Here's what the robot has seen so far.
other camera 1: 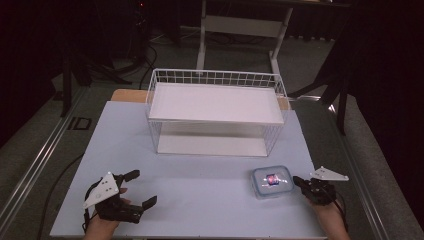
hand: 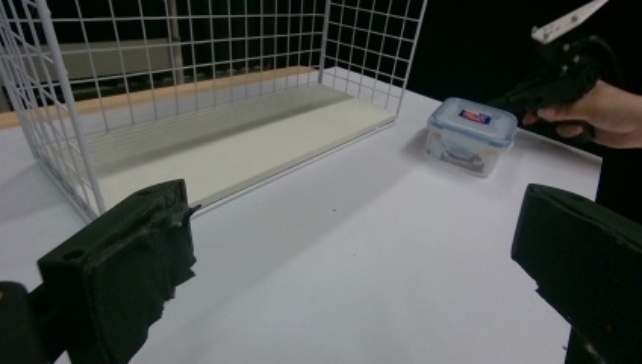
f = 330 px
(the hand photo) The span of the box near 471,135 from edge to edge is 8.9 centimetres.
